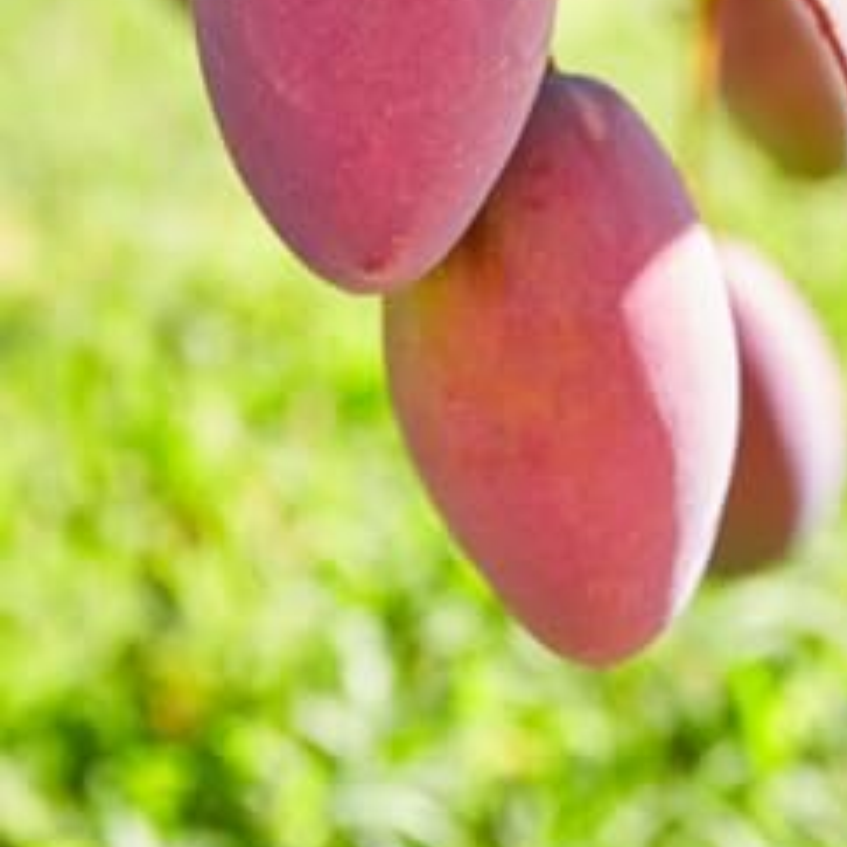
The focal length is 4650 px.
Question: What distance separates the red and pink mango at pixel column 575, row 383 from pixel column 568, row 229?
Answer: 36 millimetres

Question: At what distance from the camera does the red and pink mango at pixel column 575, row 383 appear?
Answer: 1001 millimetres

Question: Looking at this photo, what's the depth of pixel column 691, row 316?
Answer: 997 millimetres

Question: How distant is pixel column 691, row 316 from pixel column 435, row 386?
Answer: 57 millimetres

Question: How far off is pixel column 656, row 253 from whoever took this picture?
Answer: 1002 millimetres

Question: What's the depth of pixel column 435, row 386 in this frame?
Answer: 1002 millimetres

